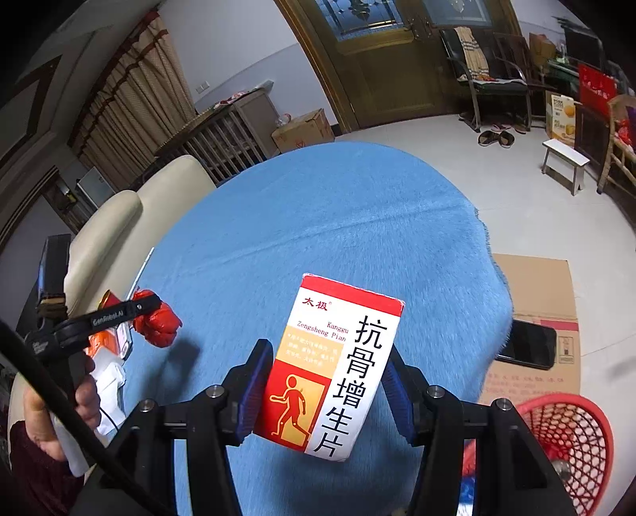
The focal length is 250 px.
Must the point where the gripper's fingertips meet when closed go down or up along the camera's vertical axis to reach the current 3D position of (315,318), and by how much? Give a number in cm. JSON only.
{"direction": "up", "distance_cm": 2.0}

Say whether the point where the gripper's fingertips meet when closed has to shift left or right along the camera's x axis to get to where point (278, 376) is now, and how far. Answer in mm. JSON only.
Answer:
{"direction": "left", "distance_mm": 20}

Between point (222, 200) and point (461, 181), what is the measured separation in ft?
4.263

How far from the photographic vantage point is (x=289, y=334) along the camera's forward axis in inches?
4.05

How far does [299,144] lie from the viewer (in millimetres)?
1997

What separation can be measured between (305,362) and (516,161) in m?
1.841

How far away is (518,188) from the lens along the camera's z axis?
38.61 inches

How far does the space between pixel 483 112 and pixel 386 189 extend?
2.478 m

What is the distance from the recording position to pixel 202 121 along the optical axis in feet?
5.218

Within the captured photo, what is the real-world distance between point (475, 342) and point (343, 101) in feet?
8.432

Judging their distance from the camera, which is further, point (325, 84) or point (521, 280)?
point (325, 84)

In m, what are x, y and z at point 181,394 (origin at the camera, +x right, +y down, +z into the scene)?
(-0.194, 0.158, 0.268)

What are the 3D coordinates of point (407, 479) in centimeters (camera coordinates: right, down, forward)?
(6.5, 15.4, 13.3)

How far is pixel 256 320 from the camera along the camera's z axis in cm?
29.5

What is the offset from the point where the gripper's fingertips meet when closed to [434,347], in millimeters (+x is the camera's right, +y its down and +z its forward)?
(95, 22, 60)

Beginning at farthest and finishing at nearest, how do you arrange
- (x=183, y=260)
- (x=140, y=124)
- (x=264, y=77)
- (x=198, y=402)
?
(x=140, y=124)
(x=264, y=77)
(x=183, y=260)
(x=198, y=402)

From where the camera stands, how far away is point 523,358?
10.56 inches

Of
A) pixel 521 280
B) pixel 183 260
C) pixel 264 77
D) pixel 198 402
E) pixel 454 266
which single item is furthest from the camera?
pixel 264 77

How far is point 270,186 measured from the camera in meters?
0.533

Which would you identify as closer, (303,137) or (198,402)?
(198,402)

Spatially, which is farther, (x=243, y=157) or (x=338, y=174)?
(x=243, y=157)

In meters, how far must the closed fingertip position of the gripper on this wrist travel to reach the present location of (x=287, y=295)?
0.177

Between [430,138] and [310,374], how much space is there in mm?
2133

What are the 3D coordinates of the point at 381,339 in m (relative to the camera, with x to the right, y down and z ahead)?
(0.025, 0.025, 0.097)

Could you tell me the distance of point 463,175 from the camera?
122.0cm

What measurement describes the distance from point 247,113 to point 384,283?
6.922ft

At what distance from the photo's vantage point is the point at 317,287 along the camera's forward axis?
10.5 cm
